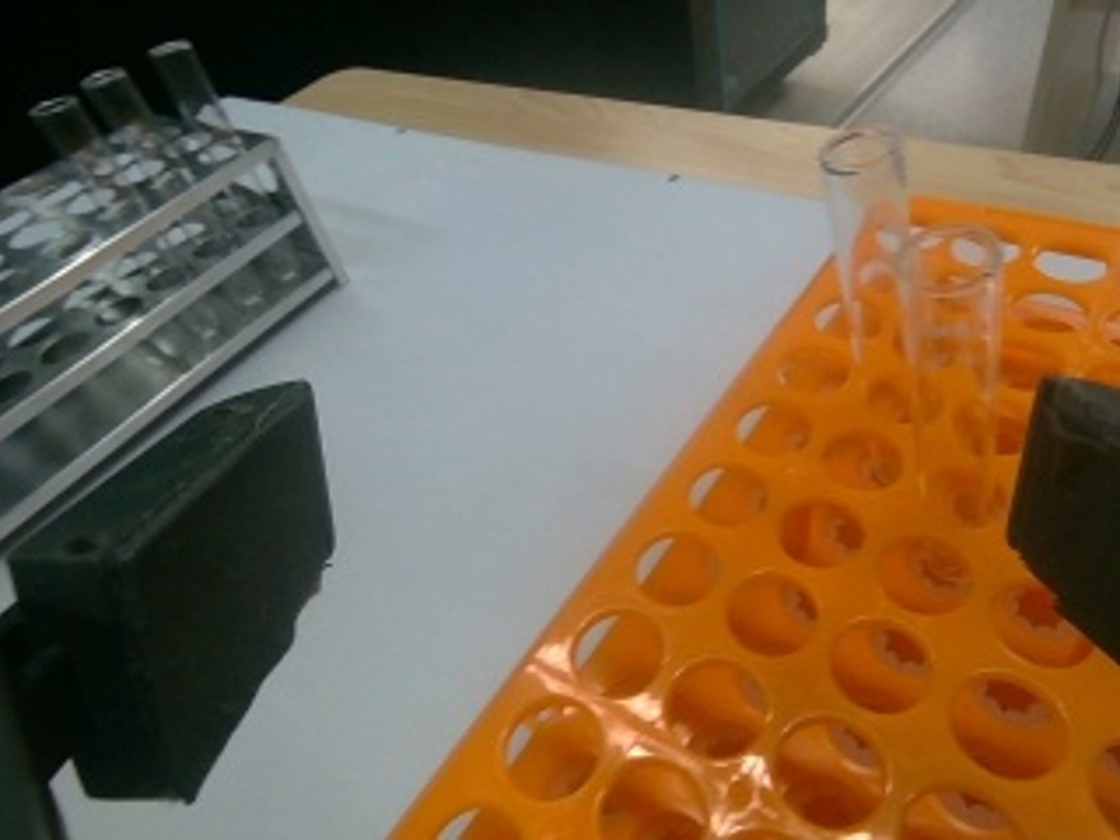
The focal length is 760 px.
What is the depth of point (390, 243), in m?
0.379
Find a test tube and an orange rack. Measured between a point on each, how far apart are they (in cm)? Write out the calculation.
Test tube: at (953, 253), depth ≈ 15.1 cm
Orange rack: at (810, 673), depth ≈ 14.3 cm
Gap in the image plane ≈ 8.7 cm
Depth gap = 15.1 - 14.3 = 0.8 cm
Distance = √(gap in the image plane² + depth gap²) = √(8.7² + 0.8²) = 8.7 cm
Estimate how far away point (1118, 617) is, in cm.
7.6
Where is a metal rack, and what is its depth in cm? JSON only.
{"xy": [68, 306], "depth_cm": 28.0}
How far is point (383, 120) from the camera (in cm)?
53.3
